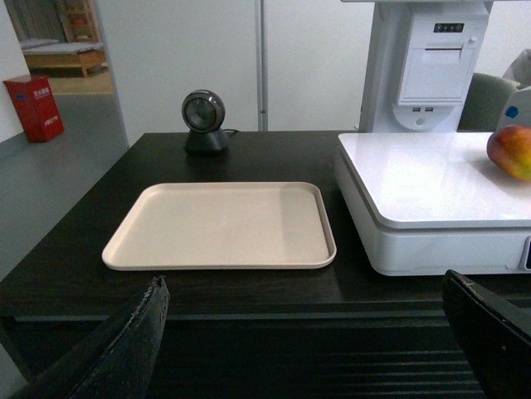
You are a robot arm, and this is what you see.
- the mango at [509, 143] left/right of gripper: right
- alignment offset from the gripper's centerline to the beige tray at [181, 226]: 5.6 inches left and 8.2 inches down
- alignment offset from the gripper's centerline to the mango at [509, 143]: 11.5 inches right and 3.0 inches down
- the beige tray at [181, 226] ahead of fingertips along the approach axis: 13.3 inches
